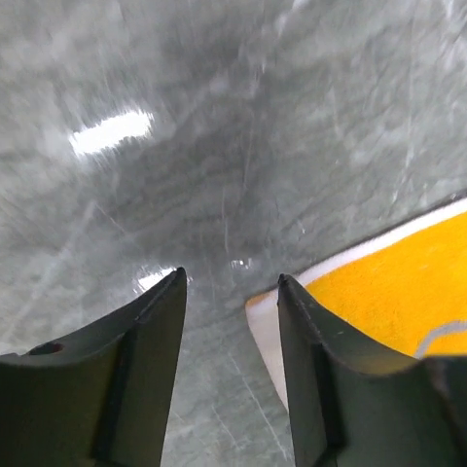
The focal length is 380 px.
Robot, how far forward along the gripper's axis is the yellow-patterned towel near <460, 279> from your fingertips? about 34 millimetres
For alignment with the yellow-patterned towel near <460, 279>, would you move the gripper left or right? right
